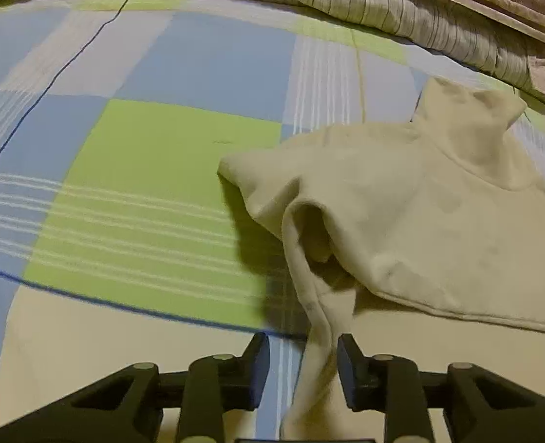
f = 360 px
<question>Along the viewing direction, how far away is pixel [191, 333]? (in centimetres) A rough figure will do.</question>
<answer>about 17 cm</answer>
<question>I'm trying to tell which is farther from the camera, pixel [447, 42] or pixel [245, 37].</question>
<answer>pixel [447, 42]</answer>
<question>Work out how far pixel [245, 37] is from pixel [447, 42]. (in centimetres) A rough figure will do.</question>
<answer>about 30 cm</answer>
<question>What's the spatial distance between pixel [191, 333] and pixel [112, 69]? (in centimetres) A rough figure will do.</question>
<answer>about 25 cm</answer>
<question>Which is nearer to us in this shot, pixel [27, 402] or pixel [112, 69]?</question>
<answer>pixel [27, 402]</answer>
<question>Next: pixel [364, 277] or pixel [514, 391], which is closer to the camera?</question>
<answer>pixel [514, 391]</answer>
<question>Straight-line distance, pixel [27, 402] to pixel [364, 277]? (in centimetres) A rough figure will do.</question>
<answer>about 19 cm</answer>
